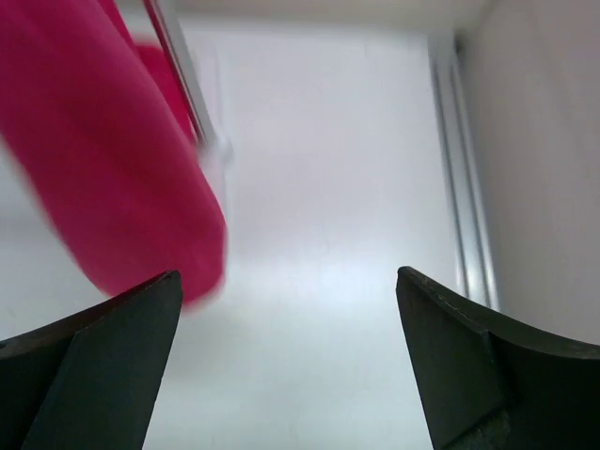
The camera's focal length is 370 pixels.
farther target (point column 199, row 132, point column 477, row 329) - point column 199, row 132
